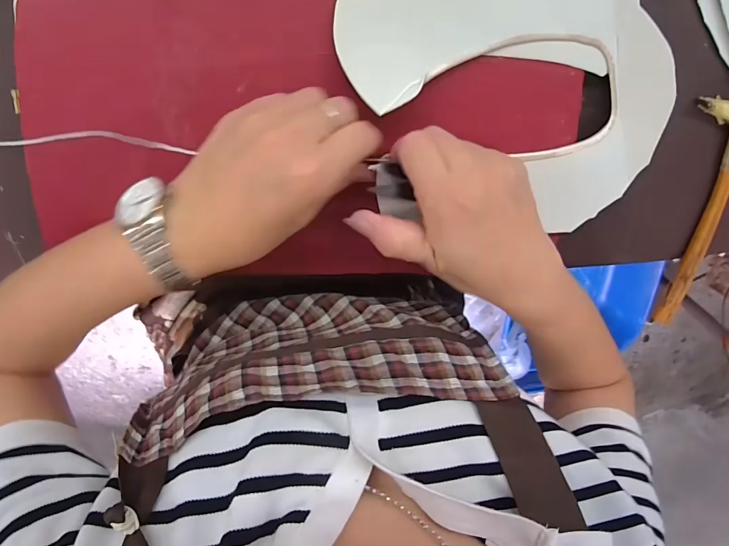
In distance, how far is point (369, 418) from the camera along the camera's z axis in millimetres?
225

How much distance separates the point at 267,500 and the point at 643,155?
0.352 m

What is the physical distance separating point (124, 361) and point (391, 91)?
4.206ft

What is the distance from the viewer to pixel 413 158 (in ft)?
0.713

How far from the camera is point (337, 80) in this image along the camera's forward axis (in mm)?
223

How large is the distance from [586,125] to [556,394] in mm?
237

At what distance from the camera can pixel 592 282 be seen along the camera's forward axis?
114.7 centimetres

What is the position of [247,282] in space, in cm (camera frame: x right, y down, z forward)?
(-11.0, 0.9, 38.6)

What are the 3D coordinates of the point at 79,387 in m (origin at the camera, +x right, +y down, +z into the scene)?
(-0.994, 0.419, 1.186)

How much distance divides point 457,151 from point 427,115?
33 mm

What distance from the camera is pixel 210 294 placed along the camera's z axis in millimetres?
395

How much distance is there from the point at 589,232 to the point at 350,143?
20.7 centimetres

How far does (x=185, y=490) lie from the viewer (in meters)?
0.174

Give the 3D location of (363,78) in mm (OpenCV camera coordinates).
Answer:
(0, -110, 220)

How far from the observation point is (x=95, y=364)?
44.85 inches

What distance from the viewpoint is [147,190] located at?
0.640ft

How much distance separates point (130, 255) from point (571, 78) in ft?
0.977

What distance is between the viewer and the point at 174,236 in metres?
0.194
